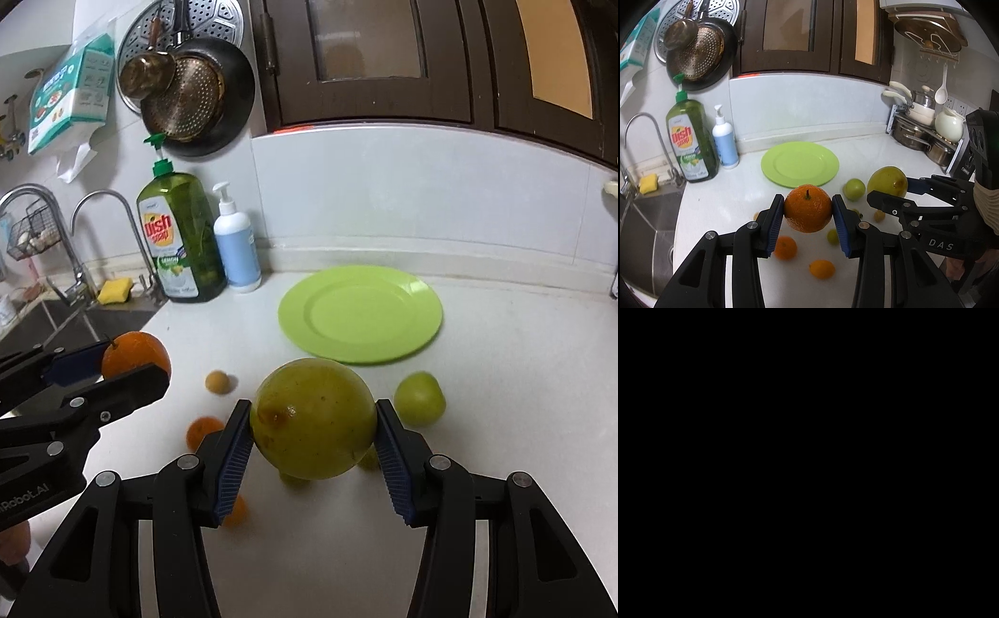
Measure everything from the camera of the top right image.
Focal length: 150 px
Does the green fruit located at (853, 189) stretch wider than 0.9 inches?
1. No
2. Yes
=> 2
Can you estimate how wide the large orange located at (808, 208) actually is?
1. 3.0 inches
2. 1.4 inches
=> 2
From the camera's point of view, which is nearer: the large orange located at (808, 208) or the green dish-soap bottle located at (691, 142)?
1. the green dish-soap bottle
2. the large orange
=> 2
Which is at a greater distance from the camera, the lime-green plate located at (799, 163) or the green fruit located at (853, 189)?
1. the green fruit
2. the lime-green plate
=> 2
